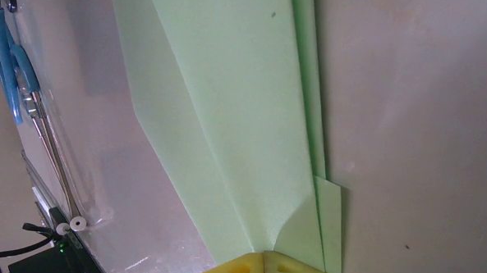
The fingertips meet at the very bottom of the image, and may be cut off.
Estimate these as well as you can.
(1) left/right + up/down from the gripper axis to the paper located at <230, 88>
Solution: 0.009 m left, then 0.050 m up
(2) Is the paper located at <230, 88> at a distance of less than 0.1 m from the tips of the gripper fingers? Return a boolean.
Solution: True
